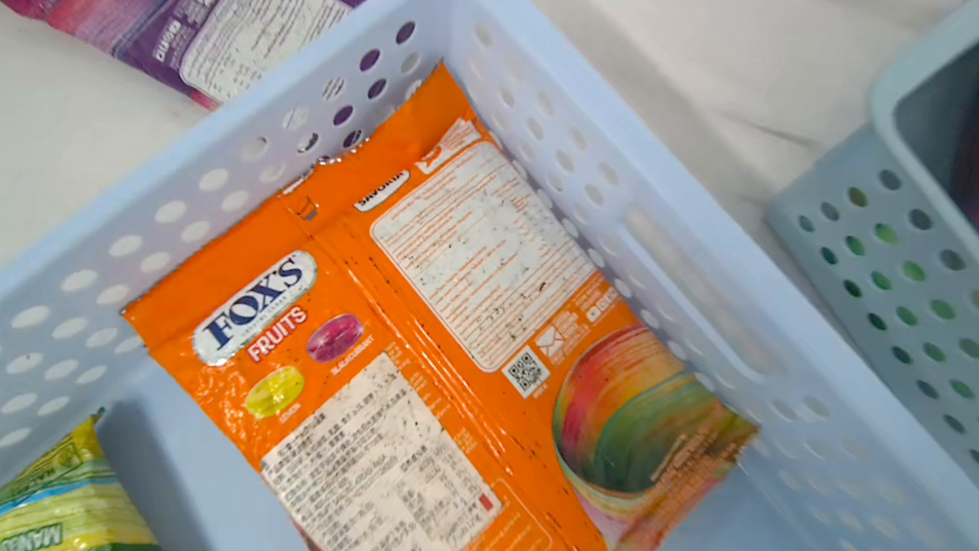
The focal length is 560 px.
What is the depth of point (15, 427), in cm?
18.6
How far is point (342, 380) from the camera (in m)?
0.179
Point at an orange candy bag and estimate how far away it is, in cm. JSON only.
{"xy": [486, 440], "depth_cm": 17.9}
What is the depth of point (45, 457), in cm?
18.9
